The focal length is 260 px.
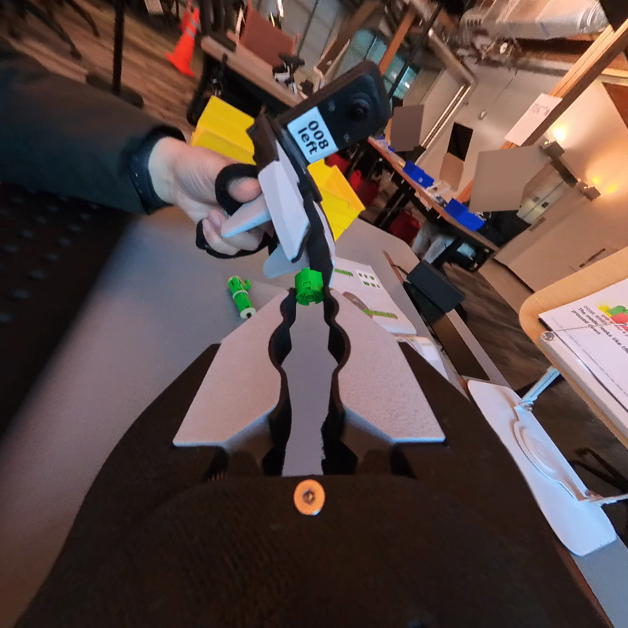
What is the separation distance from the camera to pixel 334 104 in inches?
8.06

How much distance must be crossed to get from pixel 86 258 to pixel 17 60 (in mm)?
185

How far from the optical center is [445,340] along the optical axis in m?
0.522

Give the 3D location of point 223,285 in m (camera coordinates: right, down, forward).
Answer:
(-0.109, -0.035, 0.315)

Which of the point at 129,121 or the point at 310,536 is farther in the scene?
the point at 129,121

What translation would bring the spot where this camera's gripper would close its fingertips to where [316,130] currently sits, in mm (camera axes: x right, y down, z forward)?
(4, -143, 71)

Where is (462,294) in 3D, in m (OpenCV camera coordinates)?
(0.330, -0.043, 0.587)

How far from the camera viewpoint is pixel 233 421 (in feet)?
0.224

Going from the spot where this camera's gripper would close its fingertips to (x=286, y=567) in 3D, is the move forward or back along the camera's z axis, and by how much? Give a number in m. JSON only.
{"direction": "back", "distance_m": 0.111}

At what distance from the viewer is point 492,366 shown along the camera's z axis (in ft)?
1.814

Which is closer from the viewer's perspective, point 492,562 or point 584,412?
point 492,562

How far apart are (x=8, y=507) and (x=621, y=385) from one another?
522mm

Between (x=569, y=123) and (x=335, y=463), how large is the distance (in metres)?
7.161

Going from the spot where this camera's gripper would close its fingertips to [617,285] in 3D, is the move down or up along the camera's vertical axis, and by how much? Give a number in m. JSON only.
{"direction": "up", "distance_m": 0.024}

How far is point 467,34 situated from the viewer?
4.657 m

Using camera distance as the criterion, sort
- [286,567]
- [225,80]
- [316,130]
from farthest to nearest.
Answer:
[225,80] → [316,130] → [286,567]

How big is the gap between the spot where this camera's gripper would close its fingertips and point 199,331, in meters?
0.153

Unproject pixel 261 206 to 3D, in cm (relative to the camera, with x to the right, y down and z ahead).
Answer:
(-3.2, -6.6, 16.2)

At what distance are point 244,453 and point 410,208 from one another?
4155mm

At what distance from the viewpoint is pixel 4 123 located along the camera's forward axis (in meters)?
0.217

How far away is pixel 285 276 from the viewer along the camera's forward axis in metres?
0.394

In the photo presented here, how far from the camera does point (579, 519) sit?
13.64 inches

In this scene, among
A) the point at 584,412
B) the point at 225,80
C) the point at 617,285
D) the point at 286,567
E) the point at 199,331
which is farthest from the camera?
the point at 584,412

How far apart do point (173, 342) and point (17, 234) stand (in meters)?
0.143

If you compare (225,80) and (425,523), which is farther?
(225,80)

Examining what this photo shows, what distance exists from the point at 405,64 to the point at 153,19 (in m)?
4.760

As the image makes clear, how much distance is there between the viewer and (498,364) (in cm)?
248.9
